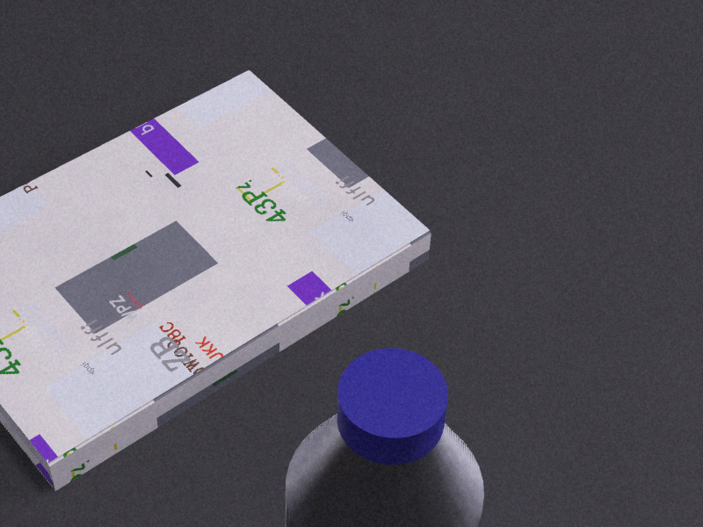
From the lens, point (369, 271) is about 60.9 cm away.
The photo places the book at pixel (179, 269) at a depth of 60.5 cm.
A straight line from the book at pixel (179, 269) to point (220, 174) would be 5.7 cm long.
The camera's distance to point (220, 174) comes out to 64.1 cm.
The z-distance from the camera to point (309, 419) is 58.0 cm.
